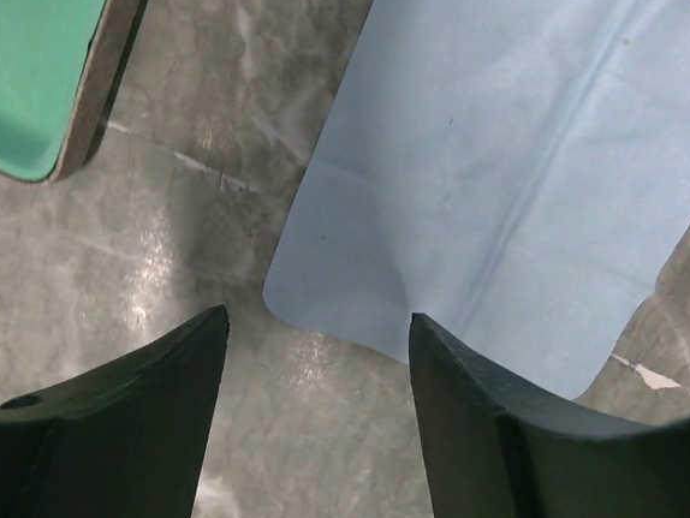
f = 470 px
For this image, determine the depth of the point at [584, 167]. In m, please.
approx. 0.157 m
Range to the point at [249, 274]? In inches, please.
approx. 6.0 in
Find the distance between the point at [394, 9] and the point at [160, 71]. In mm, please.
approx. 68 mm
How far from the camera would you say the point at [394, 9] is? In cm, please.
approx. 13.4 cm
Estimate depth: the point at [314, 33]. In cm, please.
approx. 13.3 cm
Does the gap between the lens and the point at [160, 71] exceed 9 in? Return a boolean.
false
